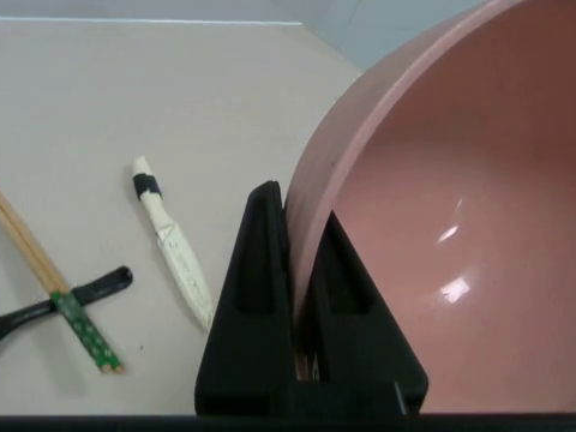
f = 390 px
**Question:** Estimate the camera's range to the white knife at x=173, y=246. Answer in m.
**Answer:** Roughly 0.353m.

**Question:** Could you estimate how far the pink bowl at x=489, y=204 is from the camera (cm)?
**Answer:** Approximately 16.3cm.

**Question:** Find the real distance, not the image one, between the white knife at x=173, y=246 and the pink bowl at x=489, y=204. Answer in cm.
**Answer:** Approximately 26.9cm.

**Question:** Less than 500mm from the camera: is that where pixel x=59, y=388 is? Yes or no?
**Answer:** yes

